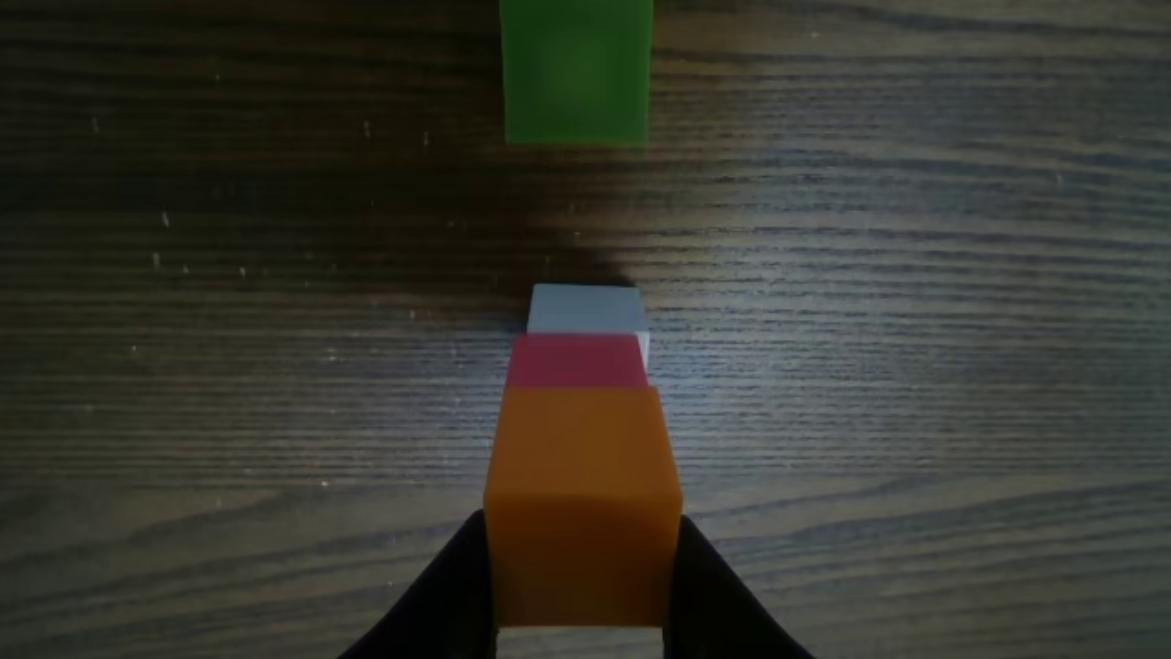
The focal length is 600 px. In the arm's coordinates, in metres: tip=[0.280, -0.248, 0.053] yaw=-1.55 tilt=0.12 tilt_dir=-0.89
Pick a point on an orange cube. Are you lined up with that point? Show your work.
Orange cube: at (582, 484)
Where the gripper would land: (574, 550)
Offset right in the picture: about 0.001 m
Offset up in the picture: about 0.020 m
Picture right, in the arm's axes = (cos(yaw), sin(yaw)) = (cos(-1.55), sin(-1.55)) = (0.021, -1.000)
Picture up, in the arm's axes = (-sin(yaw), cos(yaw)) = (1.000, 0.021)
Move = offset right * picture right + offset up * picture up = 0.001 * (0.021, -1.000) + 0.020 * (1.000, 0.021) = (0.020, -0.001) m
New position = tip + move = (0.280, -0.248) + (0.020, -0.001) = (0.300, -0.249) m
Distance to move = sqrt(0.020^2 + (-0.001)^2) = 0.02002 m
Lined up (within 0.02 m)? 0.02002 >= 0.02, so no
